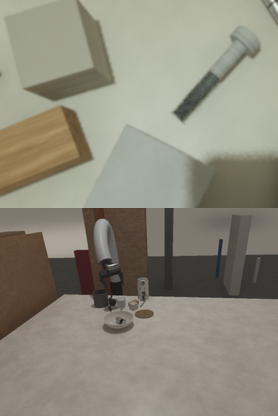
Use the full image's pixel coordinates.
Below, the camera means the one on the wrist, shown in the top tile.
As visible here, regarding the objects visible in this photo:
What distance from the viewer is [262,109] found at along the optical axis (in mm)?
217

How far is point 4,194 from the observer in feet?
0.767

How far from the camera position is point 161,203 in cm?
17.4

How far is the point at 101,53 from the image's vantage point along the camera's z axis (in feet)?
0.746

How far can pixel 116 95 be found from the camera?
23.1 centimetres
